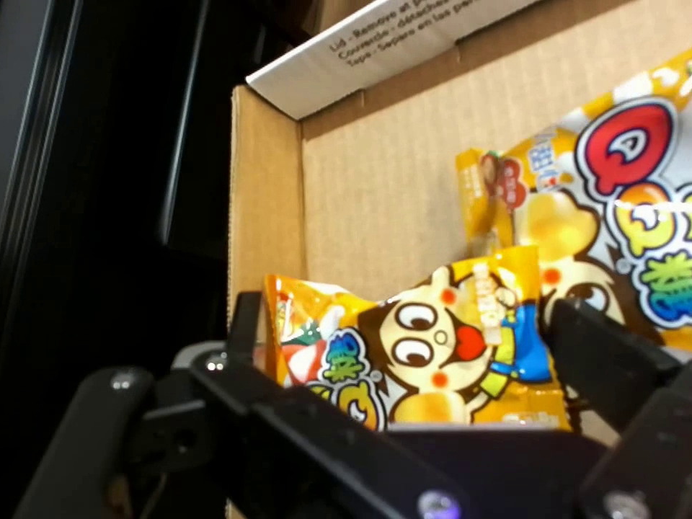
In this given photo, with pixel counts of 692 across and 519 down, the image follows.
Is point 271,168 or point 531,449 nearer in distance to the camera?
point 531,449

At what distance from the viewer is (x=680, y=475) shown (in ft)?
0.26

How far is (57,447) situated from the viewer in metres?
0.09

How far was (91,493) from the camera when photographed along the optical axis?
0.08m

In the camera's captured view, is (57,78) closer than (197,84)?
Yes

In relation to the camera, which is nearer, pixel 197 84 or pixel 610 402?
pixel 610 402

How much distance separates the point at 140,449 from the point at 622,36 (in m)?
0.19

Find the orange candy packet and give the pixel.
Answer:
(432, 347)

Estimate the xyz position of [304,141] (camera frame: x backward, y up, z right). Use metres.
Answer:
(-0.259, 0.058, -0.021)

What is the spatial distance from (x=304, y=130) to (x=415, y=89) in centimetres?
6.2

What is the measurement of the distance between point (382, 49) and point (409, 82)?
1.8 centimetres

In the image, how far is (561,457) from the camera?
9.2cm

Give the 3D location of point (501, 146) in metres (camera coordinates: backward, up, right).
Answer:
(-0.197, 0.041, 0.056)

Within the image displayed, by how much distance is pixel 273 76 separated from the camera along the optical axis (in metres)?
0.24

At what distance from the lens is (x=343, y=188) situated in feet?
0.78

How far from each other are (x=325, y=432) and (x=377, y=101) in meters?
0.18

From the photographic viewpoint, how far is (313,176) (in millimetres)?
251

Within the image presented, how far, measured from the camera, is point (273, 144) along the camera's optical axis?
0.25m
